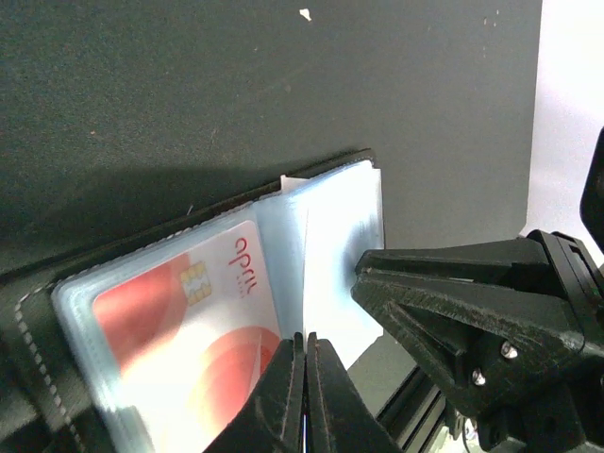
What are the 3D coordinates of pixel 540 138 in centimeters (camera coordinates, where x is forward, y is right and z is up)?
(55.7, 36.0, 13.8)

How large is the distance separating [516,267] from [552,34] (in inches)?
19.92

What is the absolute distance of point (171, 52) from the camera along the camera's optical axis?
0.341 feet

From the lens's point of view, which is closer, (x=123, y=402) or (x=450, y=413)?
(x=123, y=402)

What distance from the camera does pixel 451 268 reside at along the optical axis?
16.3cm

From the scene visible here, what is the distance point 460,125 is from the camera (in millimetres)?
290

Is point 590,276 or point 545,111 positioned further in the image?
point 545,111

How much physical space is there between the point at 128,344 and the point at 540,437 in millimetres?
152

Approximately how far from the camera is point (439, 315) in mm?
162

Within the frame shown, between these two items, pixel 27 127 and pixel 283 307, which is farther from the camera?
pixel 283 307

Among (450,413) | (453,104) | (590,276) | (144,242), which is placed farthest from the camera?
(450,413)

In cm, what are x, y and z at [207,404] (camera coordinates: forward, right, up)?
(11.5, -3.0, -5.5)

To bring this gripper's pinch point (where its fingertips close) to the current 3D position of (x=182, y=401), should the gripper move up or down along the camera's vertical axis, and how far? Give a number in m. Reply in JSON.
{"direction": "down", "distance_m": 0.018}

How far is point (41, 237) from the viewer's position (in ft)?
0.28

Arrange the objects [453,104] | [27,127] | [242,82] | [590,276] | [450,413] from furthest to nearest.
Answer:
[450,413] > [453,104] > [590,276] > [242,82] > [27,127]

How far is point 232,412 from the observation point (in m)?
0.12

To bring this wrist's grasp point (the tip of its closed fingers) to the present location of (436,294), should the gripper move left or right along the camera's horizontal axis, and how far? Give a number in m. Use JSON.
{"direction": "right", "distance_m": 0.052}

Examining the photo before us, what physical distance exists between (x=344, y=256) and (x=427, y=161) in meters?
0.12

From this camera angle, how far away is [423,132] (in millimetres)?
239

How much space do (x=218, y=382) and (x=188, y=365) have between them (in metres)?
0.01

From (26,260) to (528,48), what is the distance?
1.785 feet

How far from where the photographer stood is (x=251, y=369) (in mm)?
128

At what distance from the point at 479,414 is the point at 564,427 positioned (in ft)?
0.11

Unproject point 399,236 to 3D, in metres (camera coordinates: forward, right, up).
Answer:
(0.230, 0.060, -0.004)

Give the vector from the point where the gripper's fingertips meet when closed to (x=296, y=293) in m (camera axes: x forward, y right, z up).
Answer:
(0.045, -0.003, 0.009)

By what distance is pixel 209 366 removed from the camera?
11.4 cm

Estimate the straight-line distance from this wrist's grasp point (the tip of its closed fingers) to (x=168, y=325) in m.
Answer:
0.04
